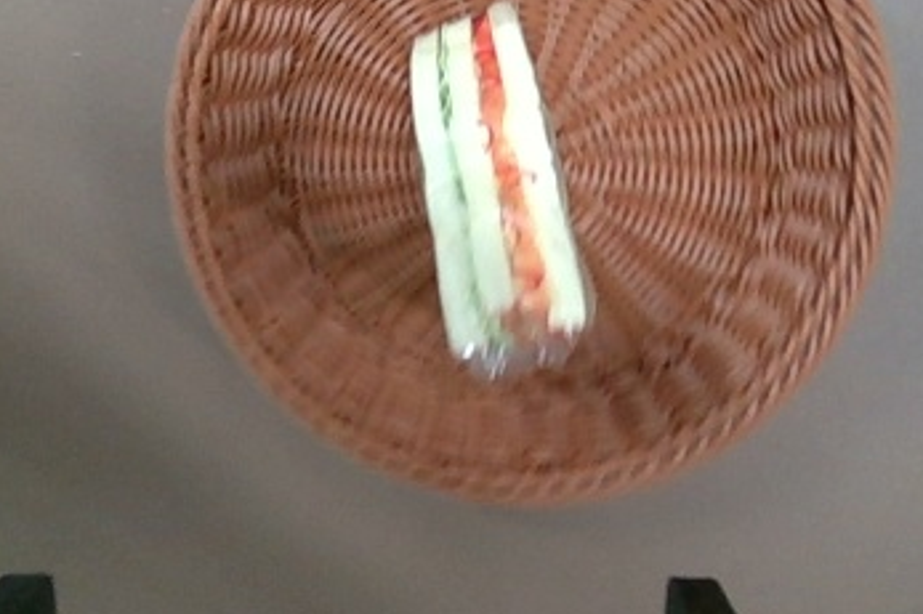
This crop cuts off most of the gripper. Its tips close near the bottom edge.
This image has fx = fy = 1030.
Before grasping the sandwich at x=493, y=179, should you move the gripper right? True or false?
true
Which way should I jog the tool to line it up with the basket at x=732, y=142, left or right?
right
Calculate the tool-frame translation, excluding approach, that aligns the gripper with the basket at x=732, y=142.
right 137 mm; up 56 mm
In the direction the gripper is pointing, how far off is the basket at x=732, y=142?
294 mm
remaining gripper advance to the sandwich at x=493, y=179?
231 mm
